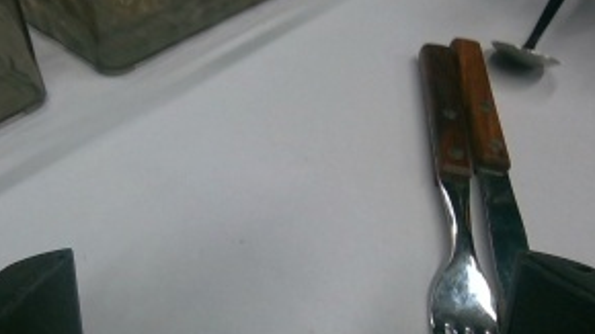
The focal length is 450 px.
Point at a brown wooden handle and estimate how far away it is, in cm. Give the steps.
Location: (440, 64)
Opposite edges: (426, 114), (463, 109)
Size in the image = sqrt((463 - 426)**2 + (114 - 109)**2) = 37 px
True size ~ 1.8 cm
Depth = focal length * true size / size in the image = 450 * 1.8 / 37 = 21.9 cm
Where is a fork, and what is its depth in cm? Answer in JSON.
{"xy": [462, 300], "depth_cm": 14.7}
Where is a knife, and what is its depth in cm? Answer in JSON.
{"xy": [491, 156], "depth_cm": 18.4}
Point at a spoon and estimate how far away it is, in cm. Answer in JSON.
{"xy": [524, 56], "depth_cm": 23.4}
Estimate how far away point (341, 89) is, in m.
0.220
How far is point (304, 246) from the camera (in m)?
0.160
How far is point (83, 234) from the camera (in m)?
0.154
